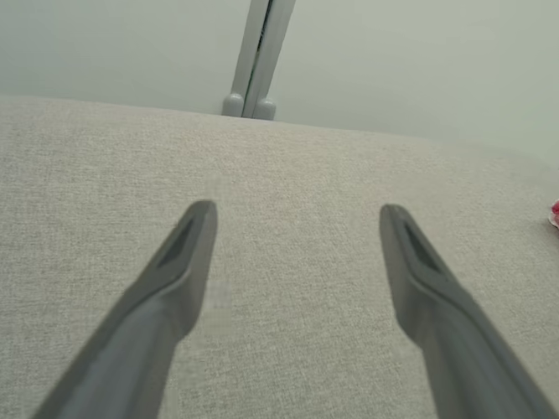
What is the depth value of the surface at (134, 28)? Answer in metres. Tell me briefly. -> 0.655m.
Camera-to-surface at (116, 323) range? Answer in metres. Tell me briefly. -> I'd estimate 0.070m.
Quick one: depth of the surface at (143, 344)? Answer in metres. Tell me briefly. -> Approximately 0.068m.
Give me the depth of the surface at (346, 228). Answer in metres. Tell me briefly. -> Estimated at 0.324m.
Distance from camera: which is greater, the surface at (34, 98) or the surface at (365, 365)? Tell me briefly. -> The surface at (34, 98) is further away.
